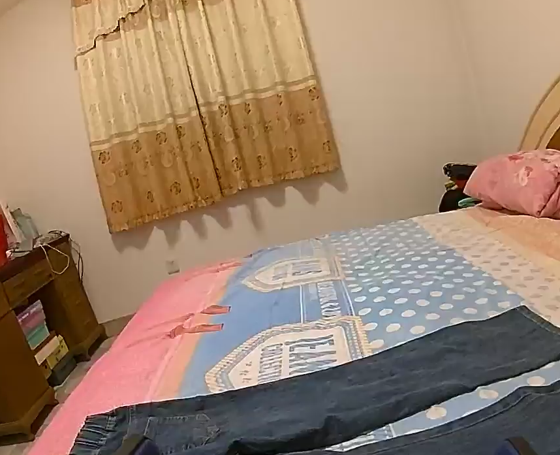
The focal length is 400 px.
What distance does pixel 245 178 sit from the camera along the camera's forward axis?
2414mm

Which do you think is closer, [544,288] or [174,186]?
[544,288]

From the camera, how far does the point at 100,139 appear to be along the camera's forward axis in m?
2.367

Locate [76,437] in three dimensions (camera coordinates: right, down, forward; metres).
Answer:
(-0.378, 0.345, 0.578)

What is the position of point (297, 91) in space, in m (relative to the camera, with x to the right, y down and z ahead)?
(0.086, -0.828, 2.339)

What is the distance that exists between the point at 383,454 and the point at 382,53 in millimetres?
2415

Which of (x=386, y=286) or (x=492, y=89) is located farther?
(x=492, y=89)

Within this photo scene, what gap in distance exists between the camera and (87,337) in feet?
7.826

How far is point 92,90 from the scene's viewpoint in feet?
7.629

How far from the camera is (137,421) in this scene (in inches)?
24.94

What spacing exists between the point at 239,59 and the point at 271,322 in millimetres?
1858

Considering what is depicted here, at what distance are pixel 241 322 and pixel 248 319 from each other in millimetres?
23

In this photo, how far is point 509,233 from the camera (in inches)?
48.86

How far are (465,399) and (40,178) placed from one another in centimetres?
282.9

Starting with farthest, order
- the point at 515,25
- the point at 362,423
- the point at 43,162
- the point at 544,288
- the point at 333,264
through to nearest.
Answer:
1. the point at 43,162
2. the point at 515,25
3. the point at 333,264
4. the point at 544,288
5. the point at 362,423

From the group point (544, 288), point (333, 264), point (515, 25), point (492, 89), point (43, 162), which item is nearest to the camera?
point (544, 288)

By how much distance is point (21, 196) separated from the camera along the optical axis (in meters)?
2.469

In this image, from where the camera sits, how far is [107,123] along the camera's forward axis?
2.356 m

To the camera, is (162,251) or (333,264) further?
(162,251)

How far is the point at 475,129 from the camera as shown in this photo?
238.6 cm

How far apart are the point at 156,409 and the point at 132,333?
48.6 centimetres

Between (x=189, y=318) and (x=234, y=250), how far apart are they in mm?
1493

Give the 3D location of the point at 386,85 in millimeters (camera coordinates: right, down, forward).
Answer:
(633, -924, 2371)
